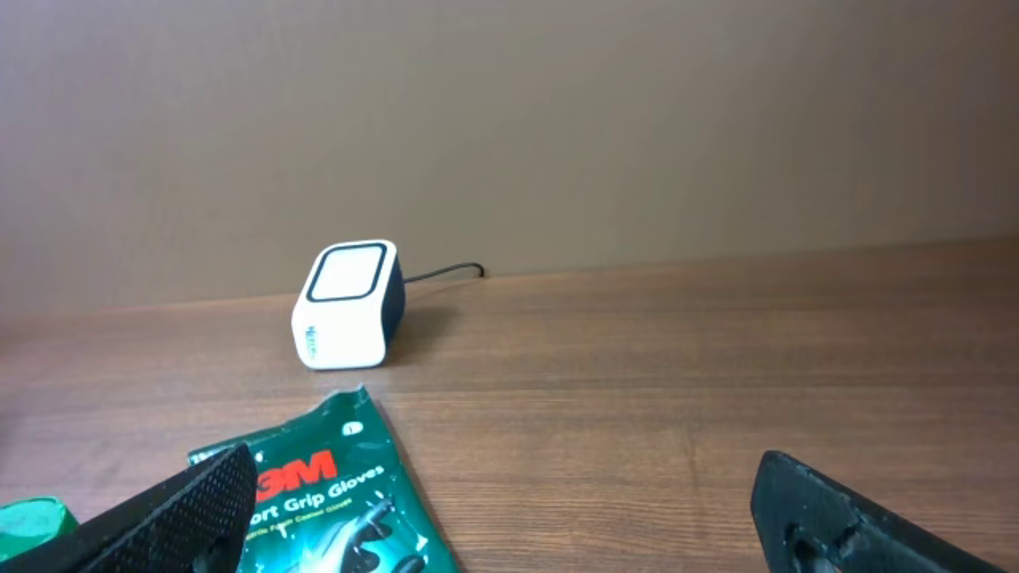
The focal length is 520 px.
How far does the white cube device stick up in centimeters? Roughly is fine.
9 cm
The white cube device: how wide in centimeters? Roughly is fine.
11 cm
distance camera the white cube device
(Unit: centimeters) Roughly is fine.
48 cm
